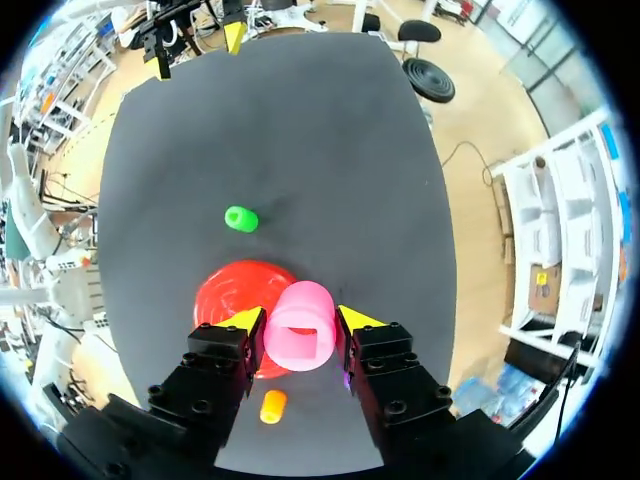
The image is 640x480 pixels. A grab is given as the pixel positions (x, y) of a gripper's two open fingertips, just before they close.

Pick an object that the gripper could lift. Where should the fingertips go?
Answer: [[238, 237], [252, 203]]

